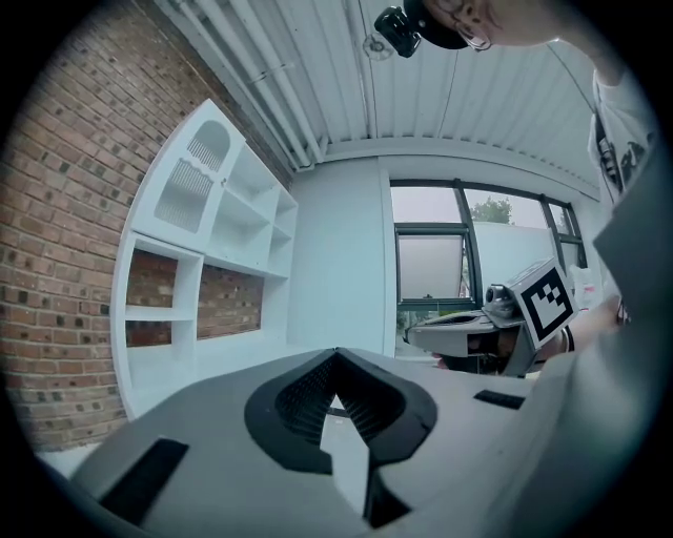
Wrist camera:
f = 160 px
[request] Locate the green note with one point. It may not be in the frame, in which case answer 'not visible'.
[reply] not visible
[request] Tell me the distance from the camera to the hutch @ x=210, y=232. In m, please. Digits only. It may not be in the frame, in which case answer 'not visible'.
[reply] 0.55
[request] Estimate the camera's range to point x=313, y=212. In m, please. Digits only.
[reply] 1.60
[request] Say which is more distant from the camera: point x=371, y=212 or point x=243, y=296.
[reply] point x=371, y=212
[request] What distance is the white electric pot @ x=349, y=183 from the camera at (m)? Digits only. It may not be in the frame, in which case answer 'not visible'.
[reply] not visible
